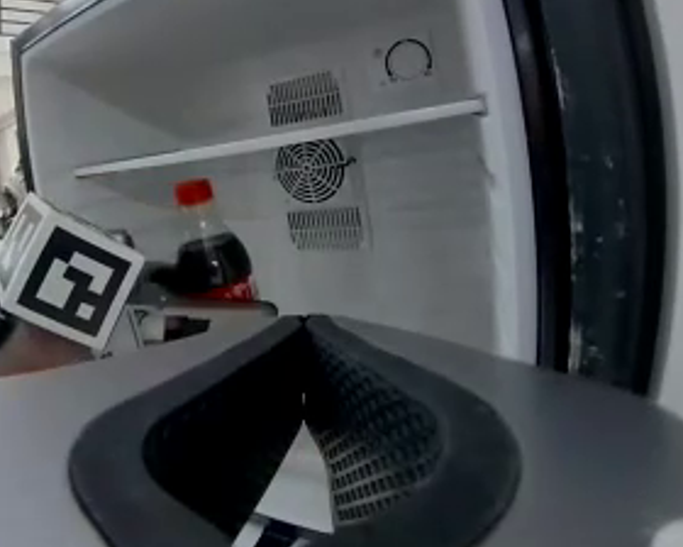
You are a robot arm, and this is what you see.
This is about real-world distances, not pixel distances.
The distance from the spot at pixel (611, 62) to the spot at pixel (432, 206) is 300 millimeters.
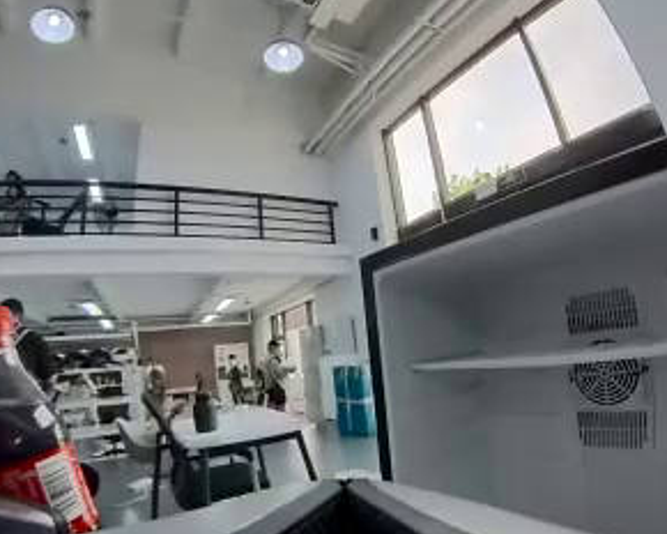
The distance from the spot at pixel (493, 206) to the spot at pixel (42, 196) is 5399 millimeters.
